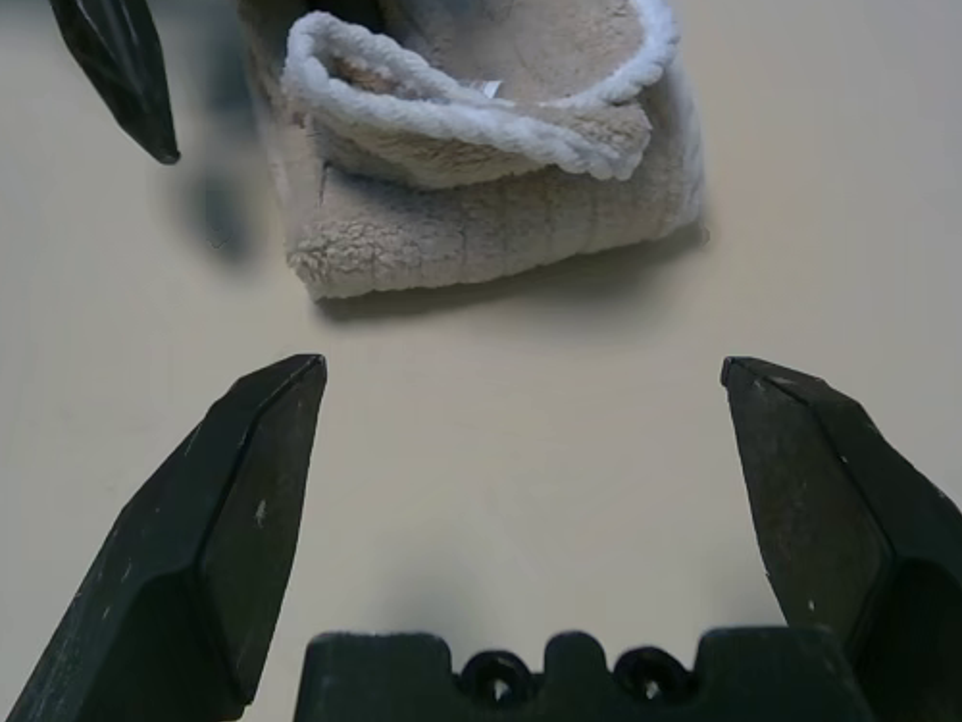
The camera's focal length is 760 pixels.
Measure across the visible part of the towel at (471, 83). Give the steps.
Actual size: about 13.3 cm
Endpoints: (262, 132), (675, 37)
Size in the image = sqrt((675 - 262)^2 + (132 - 37)^2) = 424 px
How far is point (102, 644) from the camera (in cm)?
7.1
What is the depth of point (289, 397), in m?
0.112
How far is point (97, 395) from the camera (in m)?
0.200
